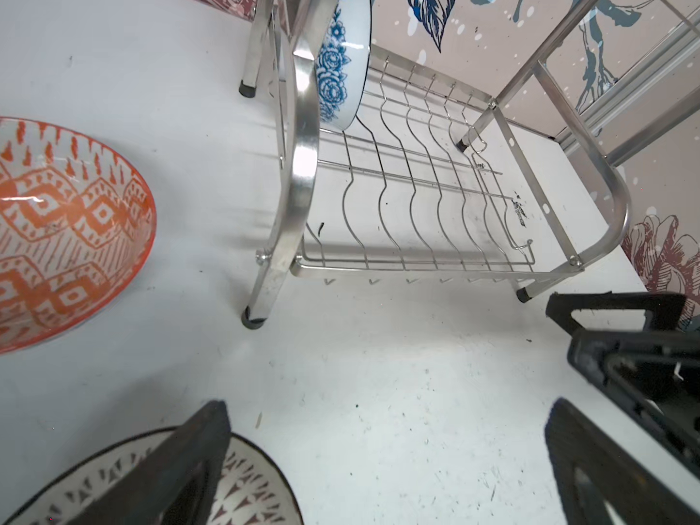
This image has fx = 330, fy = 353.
**To slide the red-white patterned bowl at (39, 207) to the nearest side edge of the photo, which way should it move, left or right? Answer in JSON.**
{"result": "left"}

**If you stood where the camera is, facing the same way, which way, left or right, would you turn your head to look straight at the red-white patterned bowl at (39, 207)? Answer in JSON.**
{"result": "left"}

